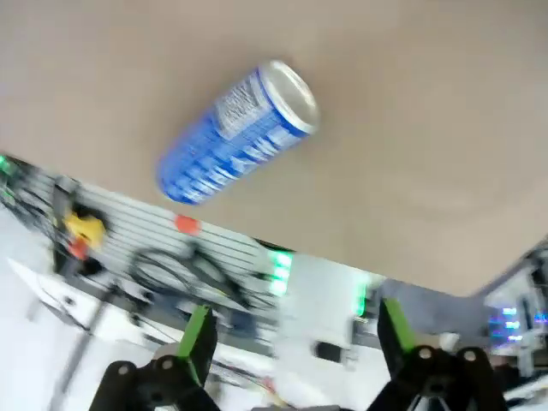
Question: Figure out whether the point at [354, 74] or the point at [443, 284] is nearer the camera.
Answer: the point at [354, 74]

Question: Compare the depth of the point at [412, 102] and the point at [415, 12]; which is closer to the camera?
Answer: The point at [415, 12] is nearer the lens.

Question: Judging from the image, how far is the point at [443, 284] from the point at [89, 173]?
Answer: The distance is about 469 mm.

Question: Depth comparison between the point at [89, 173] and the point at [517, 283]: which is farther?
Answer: The point at [517, 283] sits farther back.

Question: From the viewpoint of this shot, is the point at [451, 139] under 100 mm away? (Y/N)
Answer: N

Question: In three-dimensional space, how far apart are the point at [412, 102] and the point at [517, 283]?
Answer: Around 2228 mm, point to point.

